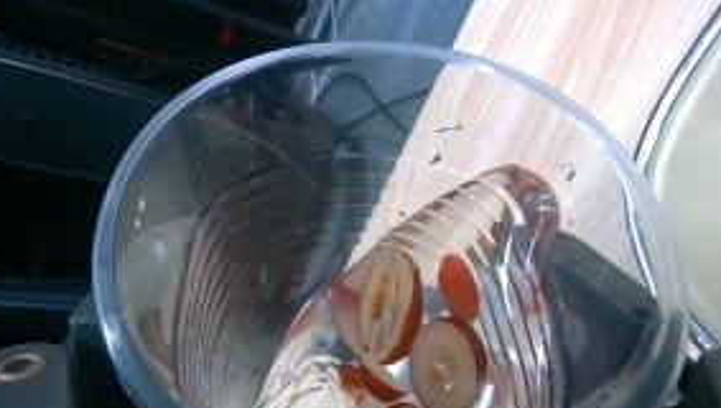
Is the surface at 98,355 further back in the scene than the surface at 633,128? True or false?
false

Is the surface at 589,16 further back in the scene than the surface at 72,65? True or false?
false

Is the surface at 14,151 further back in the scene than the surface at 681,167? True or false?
true

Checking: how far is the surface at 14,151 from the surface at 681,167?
138.2 centimetres

